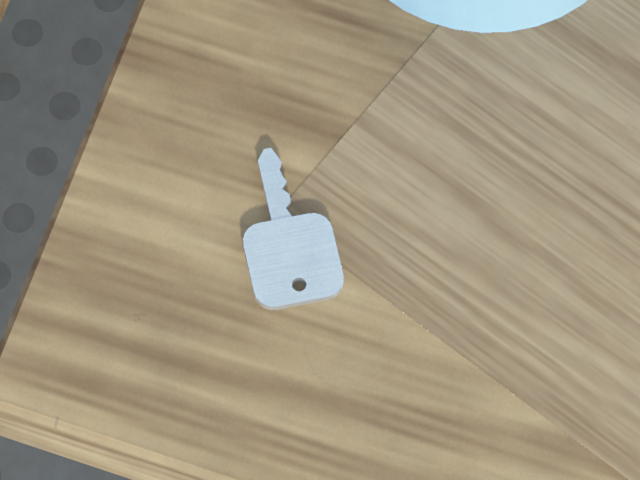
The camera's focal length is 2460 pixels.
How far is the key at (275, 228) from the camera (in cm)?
68.2
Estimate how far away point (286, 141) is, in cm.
69.0
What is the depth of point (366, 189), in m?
0.686
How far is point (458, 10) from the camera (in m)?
0.694
